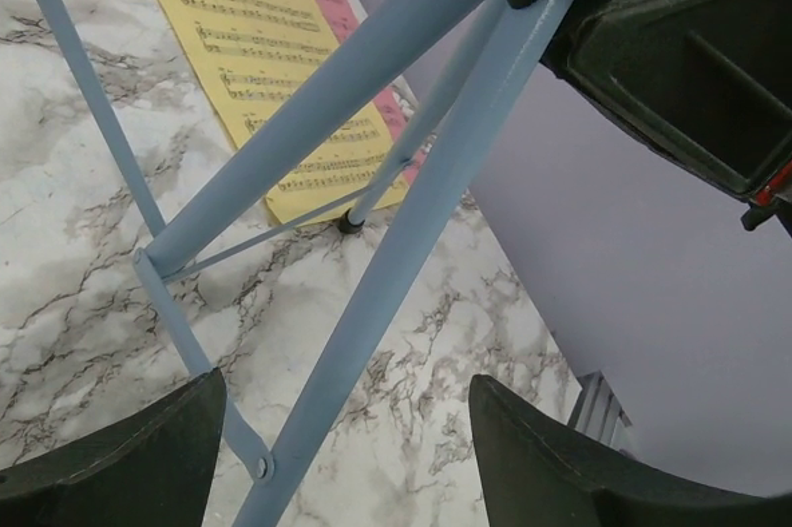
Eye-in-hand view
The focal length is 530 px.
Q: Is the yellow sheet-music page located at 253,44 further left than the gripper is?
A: yes
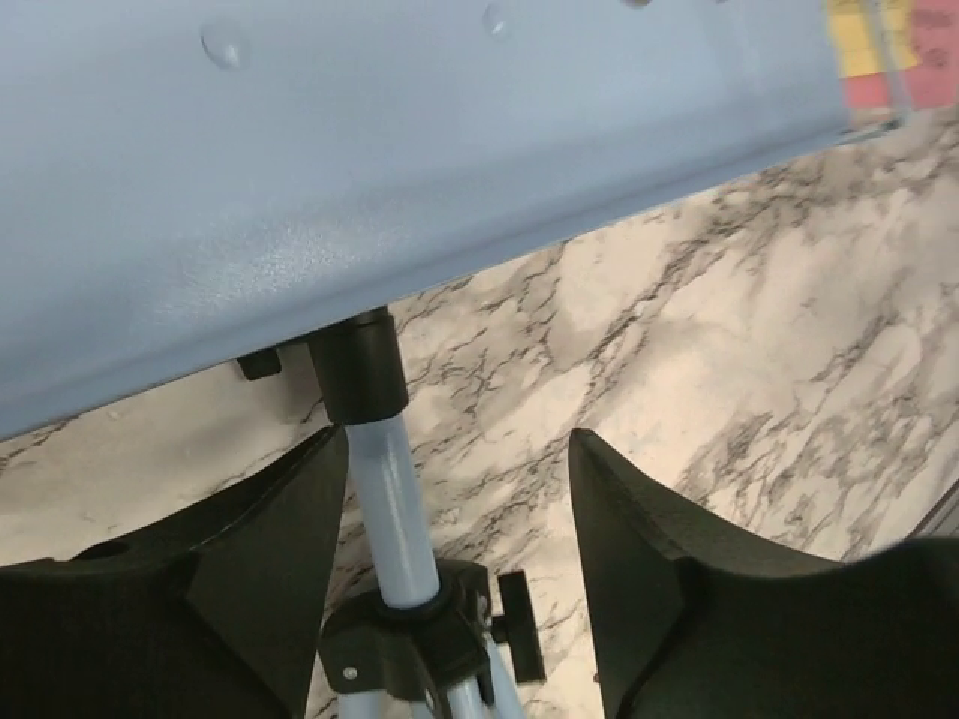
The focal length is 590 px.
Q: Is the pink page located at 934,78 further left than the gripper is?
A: no
